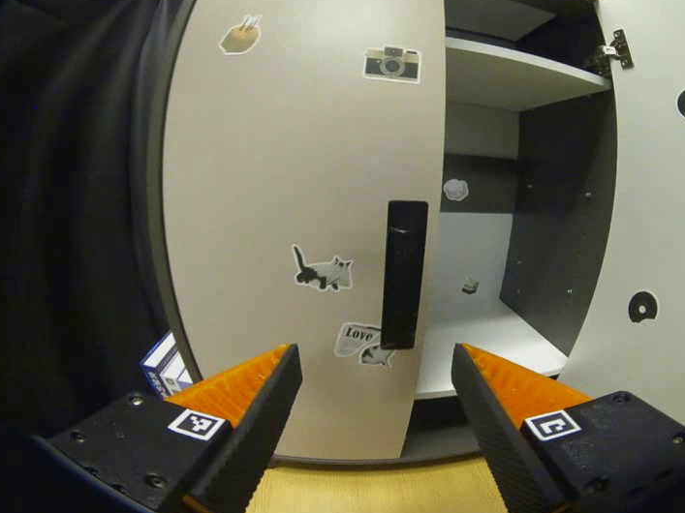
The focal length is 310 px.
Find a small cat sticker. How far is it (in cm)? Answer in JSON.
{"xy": [328, 276], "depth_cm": 26.1}
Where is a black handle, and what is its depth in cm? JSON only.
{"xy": [406, 211], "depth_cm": 22.0}
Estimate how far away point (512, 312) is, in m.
0.531
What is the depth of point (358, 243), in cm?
25.7
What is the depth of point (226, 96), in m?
0.225
